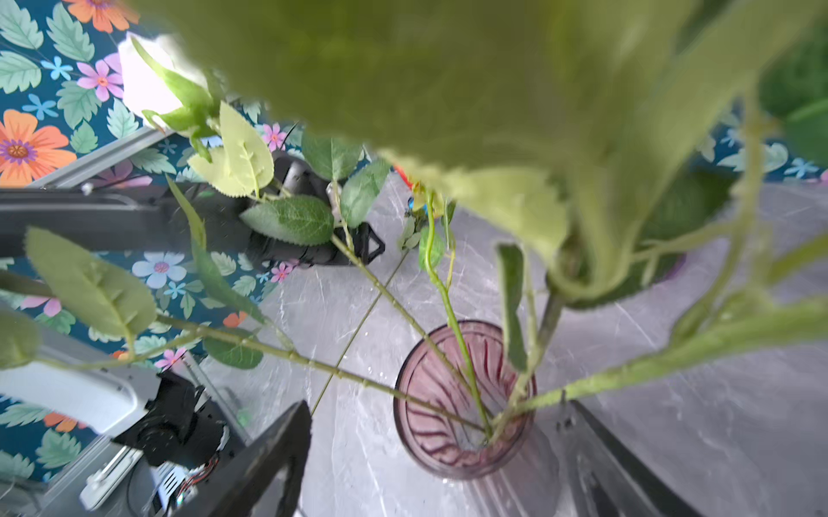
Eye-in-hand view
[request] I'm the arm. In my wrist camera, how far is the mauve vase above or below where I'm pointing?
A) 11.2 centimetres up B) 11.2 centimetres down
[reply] B
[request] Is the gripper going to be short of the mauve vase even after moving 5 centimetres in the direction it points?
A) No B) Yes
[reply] B
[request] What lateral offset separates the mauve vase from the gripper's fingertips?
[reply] 0.3 centimetres right
